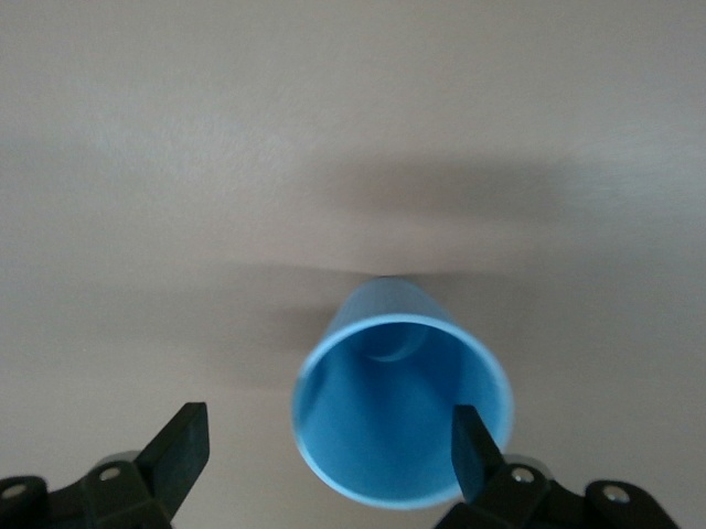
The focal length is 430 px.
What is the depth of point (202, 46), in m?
0.223
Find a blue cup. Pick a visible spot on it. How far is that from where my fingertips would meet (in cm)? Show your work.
Where the fingertips would meet: at (329, 430), depth ≈ 16.4 cm
Blue cup: at (391, 368), depth ≈ 25.7 cm
Ahead = object depth - fingertip depth = 25.7 - 16.4 = 9.3 cm
Right of the fingertips ≈ 3.1 cm
Down from the fingertips ≈ -0.3 cm
Straight-line distance = √(ahead² + right² + down²) = √(9.3² + 3.1² + (-0.3)²) = 9.8 cm
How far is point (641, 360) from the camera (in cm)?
26.0
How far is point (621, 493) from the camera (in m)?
0.097
